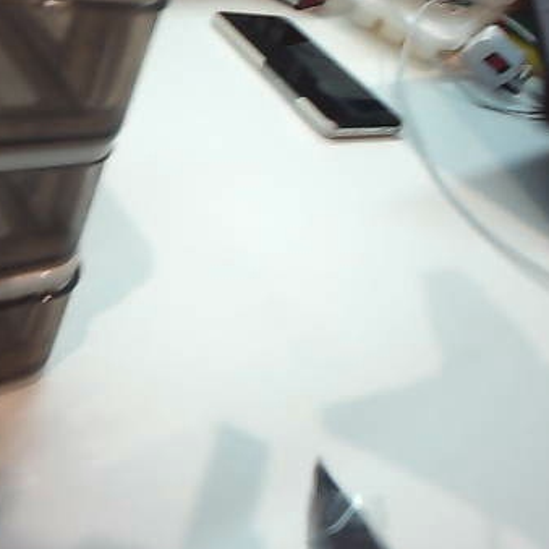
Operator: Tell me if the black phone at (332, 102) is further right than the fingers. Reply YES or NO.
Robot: YES
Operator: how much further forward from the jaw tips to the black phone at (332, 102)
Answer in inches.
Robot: around 16.8 inches
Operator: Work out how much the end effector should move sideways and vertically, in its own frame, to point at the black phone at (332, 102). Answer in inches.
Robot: 3.3 inches right, 4.4 inches down
